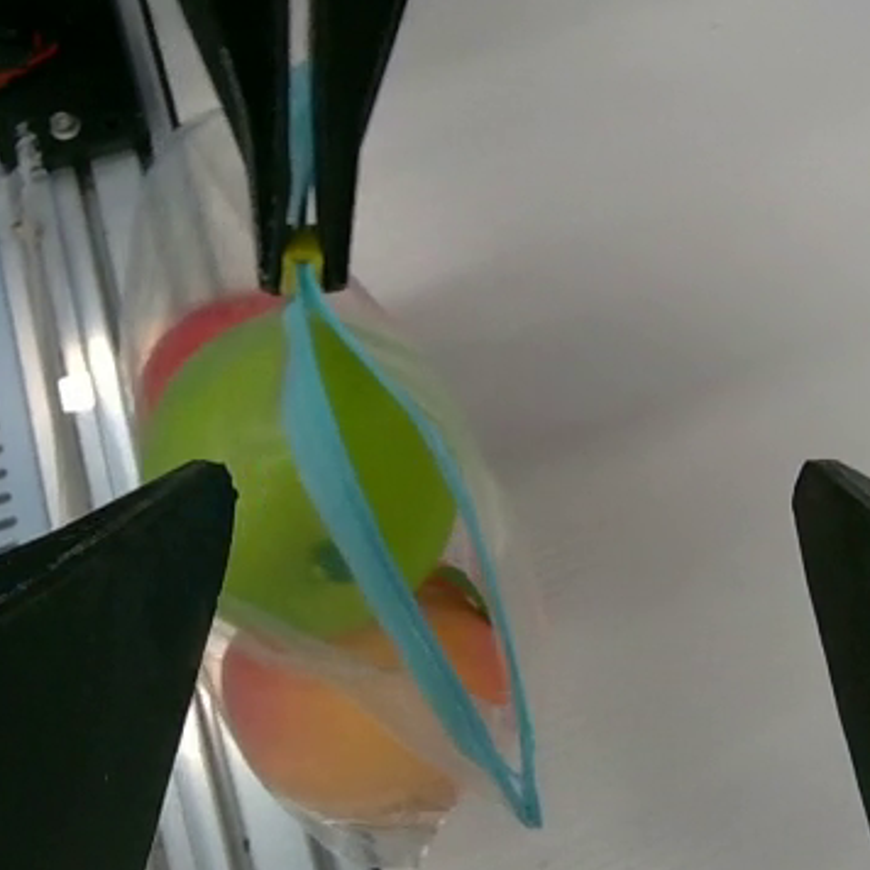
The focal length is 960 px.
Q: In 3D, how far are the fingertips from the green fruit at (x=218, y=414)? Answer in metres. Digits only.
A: 0.097
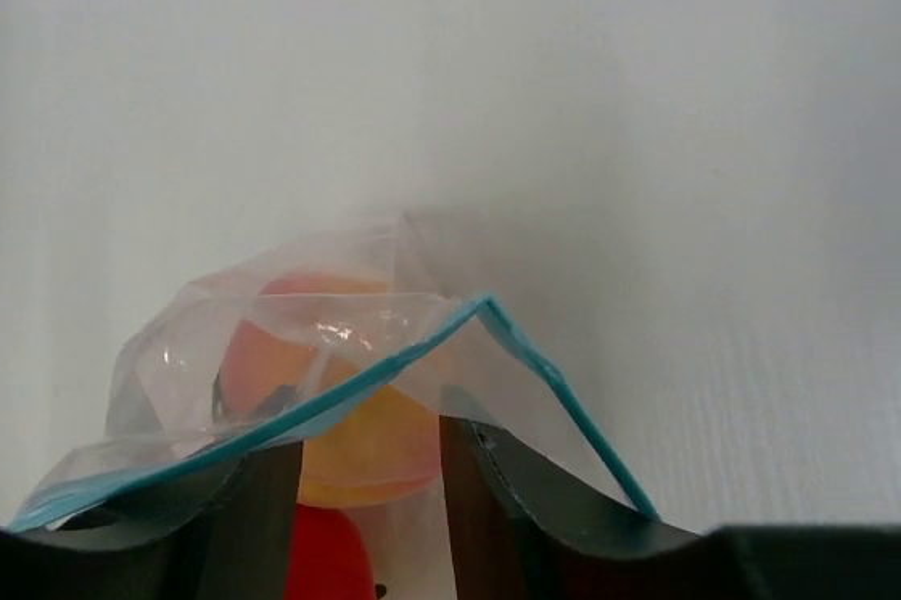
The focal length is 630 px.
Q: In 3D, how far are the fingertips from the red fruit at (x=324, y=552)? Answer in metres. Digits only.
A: 0.064
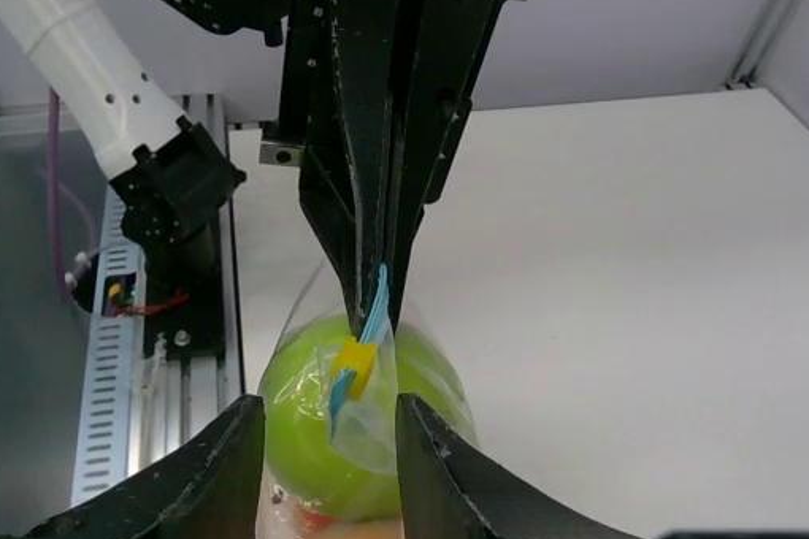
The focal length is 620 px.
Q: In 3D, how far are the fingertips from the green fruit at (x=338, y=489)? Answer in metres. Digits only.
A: 0.061
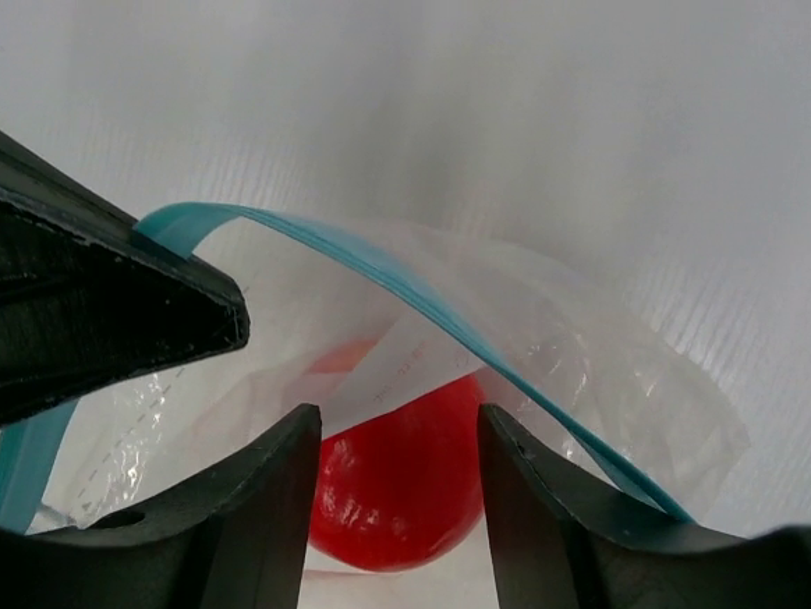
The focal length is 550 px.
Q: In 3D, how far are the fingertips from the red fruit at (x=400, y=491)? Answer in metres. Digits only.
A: 0.037
